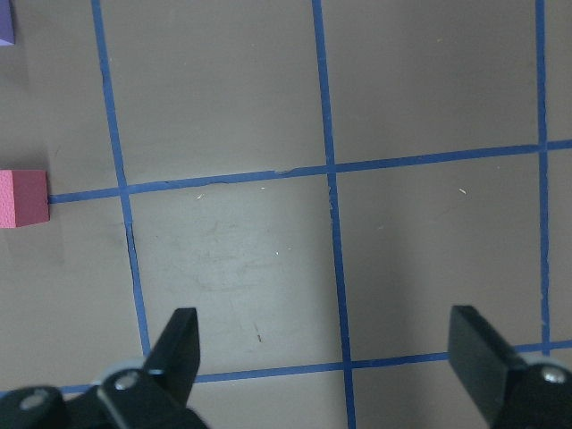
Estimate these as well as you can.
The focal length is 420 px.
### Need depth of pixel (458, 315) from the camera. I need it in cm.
13.5 centimeters.

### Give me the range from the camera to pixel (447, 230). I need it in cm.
48.3 centimeters.

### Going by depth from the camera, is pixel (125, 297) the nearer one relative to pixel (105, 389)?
No.

